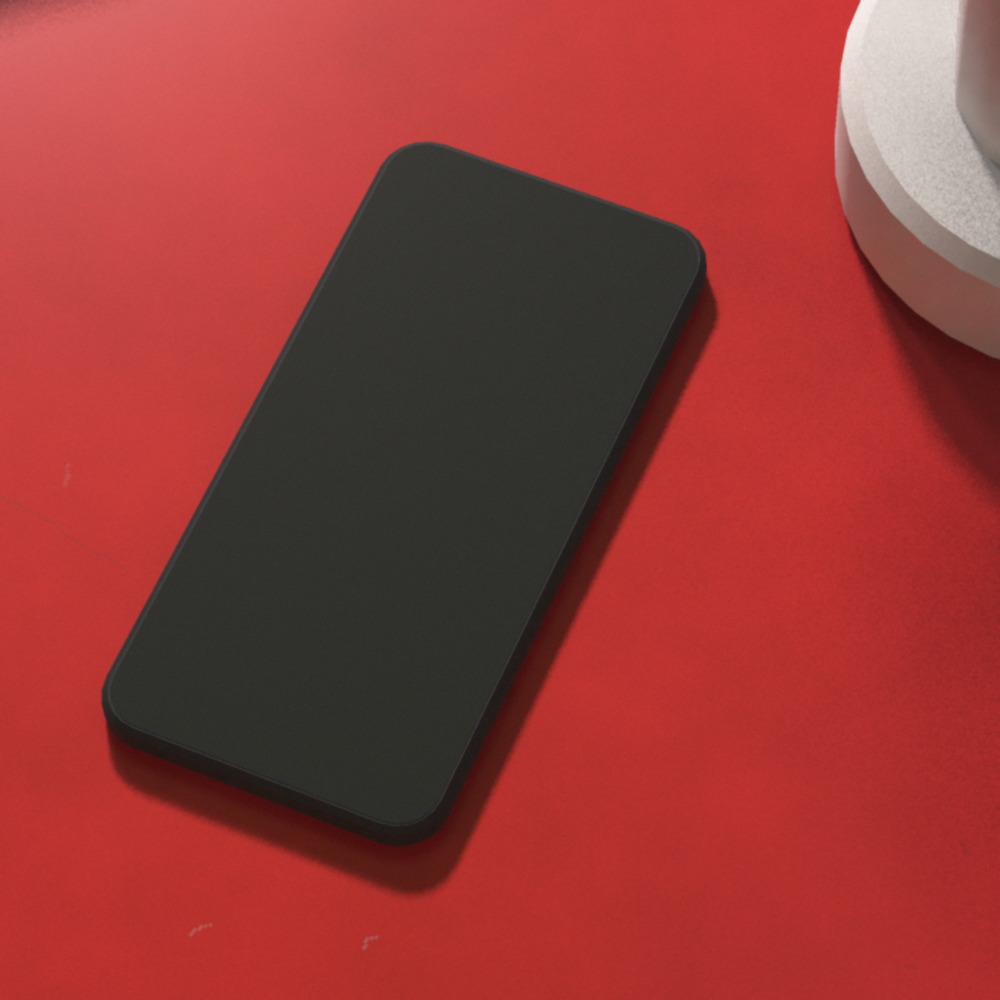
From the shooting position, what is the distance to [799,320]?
0.914 m

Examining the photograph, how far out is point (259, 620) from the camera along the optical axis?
2.855ft

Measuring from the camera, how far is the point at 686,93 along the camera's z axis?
94.5cm

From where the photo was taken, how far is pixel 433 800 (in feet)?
2.783

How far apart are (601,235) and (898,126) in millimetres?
70

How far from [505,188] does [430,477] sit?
2.99 inches

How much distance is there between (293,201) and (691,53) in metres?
0.098

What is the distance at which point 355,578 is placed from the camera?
2.870 feet

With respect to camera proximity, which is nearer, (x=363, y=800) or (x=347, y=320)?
(x=363, y=800)

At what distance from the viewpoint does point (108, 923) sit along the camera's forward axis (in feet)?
2.773

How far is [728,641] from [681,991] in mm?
80

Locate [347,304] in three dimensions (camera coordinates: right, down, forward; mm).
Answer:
(-33, -43, 909)

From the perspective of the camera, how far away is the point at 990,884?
84.5cm

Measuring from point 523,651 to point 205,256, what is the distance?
0.412ft

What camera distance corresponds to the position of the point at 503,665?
0.864 meters

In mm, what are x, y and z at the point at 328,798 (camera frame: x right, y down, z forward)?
(-35, 61, 849)

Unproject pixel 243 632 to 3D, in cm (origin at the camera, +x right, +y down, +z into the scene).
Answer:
(-5.4, 2.8, 86.9)

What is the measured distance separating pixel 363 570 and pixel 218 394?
2.35 inches

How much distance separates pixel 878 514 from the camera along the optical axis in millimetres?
889

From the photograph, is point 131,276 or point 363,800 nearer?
point 363,800
